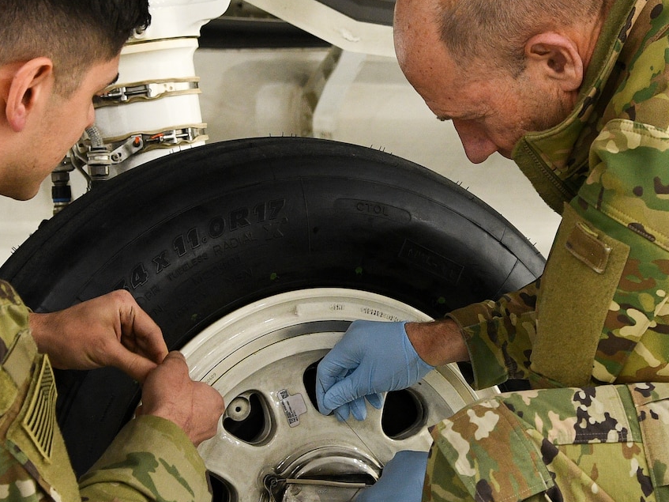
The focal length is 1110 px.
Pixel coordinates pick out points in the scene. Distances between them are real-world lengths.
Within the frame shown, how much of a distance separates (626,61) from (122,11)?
25.3 inches

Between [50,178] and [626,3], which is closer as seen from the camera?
[626,3]

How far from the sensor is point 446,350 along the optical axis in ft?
5.56

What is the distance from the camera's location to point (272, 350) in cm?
167

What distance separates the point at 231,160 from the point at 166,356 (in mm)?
355

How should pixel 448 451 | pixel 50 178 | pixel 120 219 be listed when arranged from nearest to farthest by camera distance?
pixel 448 451, pixel 120 219, pixel 50 178

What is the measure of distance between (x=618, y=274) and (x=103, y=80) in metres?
0.65

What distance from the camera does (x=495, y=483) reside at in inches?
49.7

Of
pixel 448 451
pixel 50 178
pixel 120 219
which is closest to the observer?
pixel 448 451

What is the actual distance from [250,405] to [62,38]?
0.69m

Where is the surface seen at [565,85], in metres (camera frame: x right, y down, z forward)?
(0.31, -0.22, 1.52)

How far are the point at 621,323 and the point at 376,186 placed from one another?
1.60 feet

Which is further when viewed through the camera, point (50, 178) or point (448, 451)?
point (50, 178)

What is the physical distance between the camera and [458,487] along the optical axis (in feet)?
4.25

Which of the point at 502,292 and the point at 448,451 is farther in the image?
the point at 502,292

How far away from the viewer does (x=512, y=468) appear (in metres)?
1.27

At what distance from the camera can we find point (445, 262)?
177 cm

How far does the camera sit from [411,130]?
269cm

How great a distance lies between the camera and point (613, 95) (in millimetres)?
1453

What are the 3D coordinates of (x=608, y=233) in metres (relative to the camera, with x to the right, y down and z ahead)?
(0.32, -0.02, 1.33)

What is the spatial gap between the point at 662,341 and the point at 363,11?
1121 mm

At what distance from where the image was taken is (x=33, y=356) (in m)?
1.09

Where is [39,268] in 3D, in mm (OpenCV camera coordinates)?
(-416, 24, 1553)
